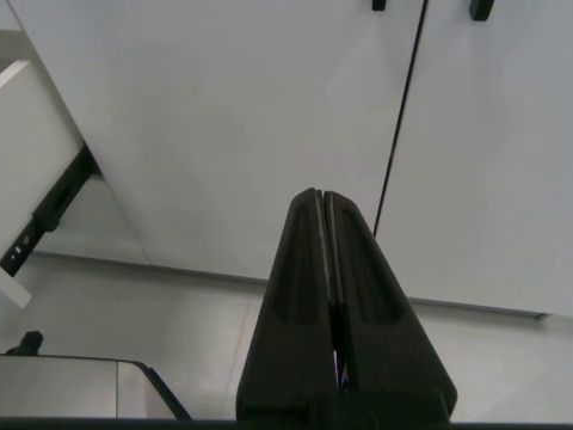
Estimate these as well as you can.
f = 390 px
depth of pixel column 123, row 283
Give it in inches. Round it. Reply in plain English. -> That's 33 in.
depth of pixel column 122, row 204
Give it in inches. Round it. Reply in plain English. -> That's 24 in.
depth of pixel column 5, row 131
Give it in inches. Round it. Reply in plain English. -> That's 17 in.
depth of pixel column 39, row 315
Give it in inches. Round it. Reply in plain English. -> That's 31 in.
depth of pixel column 512, row 56
Give it in inches. Round it. Reply in plain English. -> That's 13 in.
depth of pixel column 122, row 62
Give it in inches. Round it. Reply in plain English. -> That's 16 in.
